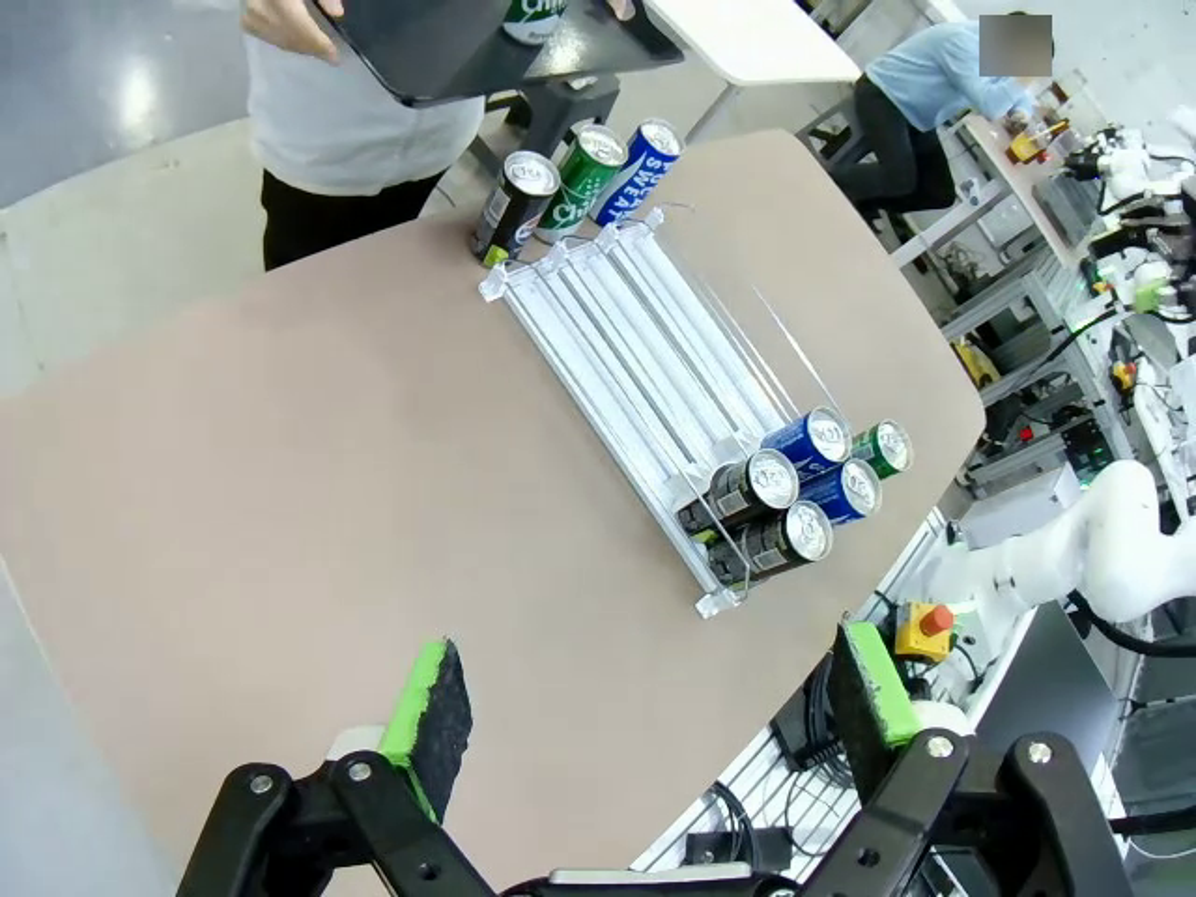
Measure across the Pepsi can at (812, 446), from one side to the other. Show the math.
Real size ≈ 4.8 cm
Edges: (797, 422), (826, 470)
Size in pixels = √((826 − 797)² + (470 − 422)²) = 56 px
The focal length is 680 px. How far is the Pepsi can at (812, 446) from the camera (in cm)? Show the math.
Depth = focal length × real size ÷ size in pixels = 680 × 4.8 ÷ 56 = 58.3 cm
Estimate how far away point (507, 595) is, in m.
0.54
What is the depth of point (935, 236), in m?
2.03
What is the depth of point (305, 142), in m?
0.65
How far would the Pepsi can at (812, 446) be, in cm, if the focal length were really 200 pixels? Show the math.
Depth = focal length × real size ÷ size in pixels = 200 × 4.8 ÷ 56 = 17.1 cm
